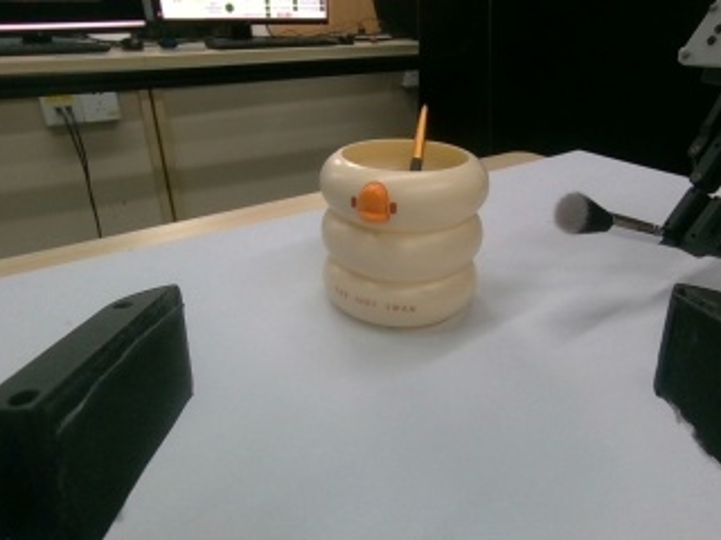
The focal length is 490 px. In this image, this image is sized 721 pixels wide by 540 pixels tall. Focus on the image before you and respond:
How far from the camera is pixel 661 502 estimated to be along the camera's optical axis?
0.195m

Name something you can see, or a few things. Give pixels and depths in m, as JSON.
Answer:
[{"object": "orange duck bill", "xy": [375, 201], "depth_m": 0.259}]

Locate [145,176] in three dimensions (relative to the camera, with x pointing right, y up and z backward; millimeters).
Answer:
(-618, 269, -1417)

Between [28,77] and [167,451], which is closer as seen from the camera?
[167,451]

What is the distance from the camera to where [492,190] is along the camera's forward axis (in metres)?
0.541

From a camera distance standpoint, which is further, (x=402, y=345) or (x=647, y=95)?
(x=647, y=95)

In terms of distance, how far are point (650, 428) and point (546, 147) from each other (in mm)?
1298

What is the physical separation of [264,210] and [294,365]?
0.303 metres

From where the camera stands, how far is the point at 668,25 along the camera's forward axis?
3.317ft

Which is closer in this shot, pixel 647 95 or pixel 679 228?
pixel 679 228

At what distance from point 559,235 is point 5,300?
0.434m

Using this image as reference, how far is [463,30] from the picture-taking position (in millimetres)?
1399

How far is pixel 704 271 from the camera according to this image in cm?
36.9

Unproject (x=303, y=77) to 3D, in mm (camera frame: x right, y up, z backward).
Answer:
(-138, 465, -1182)

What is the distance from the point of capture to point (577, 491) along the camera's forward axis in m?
0.200

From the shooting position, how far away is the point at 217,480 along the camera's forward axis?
208 mm

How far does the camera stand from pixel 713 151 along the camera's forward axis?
12.57 inches

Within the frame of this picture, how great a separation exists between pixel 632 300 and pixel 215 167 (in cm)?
141.2
